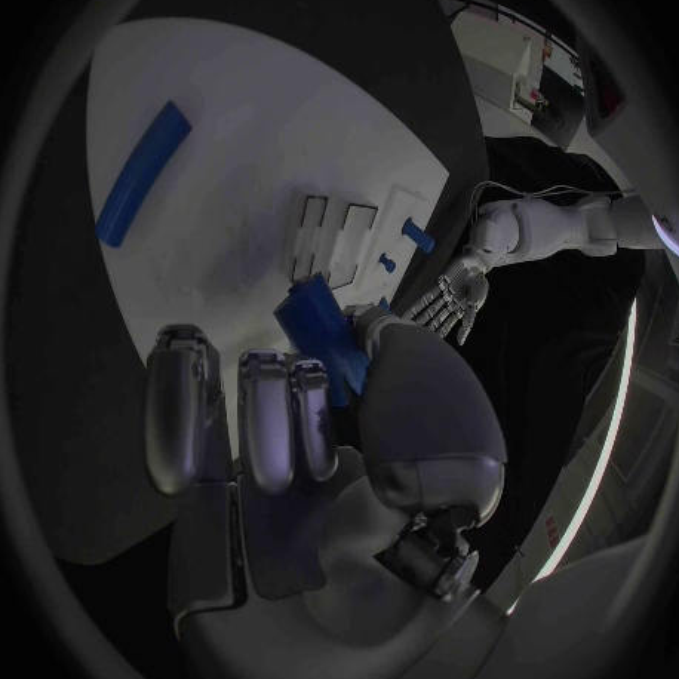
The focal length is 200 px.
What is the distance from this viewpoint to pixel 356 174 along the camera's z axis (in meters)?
0.140

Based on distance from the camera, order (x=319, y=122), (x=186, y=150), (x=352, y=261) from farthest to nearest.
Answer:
(x=352, y=261) > (x=319, y=122) > (x=186, y=150)

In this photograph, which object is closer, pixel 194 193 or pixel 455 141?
pixel 194 193

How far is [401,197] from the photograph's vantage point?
19.3cm

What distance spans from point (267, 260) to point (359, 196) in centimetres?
9.2

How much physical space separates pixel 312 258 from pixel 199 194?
89mm

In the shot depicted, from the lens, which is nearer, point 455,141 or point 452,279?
point 455,141

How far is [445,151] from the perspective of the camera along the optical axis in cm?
20.9

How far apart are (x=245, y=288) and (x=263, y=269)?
1.7 cm

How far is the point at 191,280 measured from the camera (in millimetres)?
98

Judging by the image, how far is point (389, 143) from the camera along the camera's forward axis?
14.0 centimetres

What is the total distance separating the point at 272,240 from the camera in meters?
0.127

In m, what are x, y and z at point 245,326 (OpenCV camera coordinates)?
(-0.078, -0.008, 0.154)

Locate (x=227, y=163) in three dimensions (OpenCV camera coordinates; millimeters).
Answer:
(-57, -71, 77)

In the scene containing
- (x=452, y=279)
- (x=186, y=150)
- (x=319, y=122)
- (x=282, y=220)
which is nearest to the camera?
(x=186, y=150)

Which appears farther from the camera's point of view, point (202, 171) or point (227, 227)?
point (227, 227)

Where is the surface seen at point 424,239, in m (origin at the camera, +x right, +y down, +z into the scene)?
(0.105, -0.098, 0.220)

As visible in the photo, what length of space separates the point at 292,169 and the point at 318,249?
5.3cm

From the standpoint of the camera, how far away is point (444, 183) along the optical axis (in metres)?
0.257

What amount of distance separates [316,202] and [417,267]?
0.347 meters

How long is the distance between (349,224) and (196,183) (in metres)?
0.109

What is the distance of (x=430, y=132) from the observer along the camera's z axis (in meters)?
0.165

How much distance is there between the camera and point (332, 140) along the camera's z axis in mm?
108
